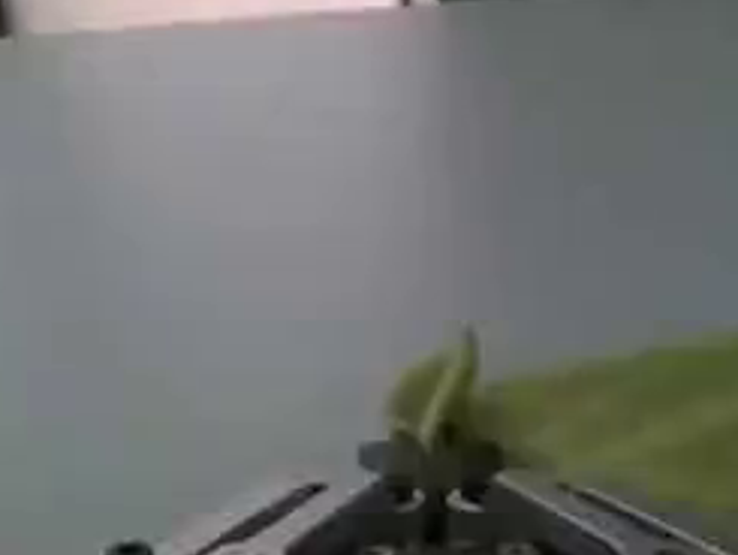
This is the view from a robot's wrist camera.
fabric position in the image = [438, 399]
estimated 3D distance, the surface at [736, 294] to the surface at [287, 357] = 4.9 in
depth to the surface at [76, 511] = 8.8 in
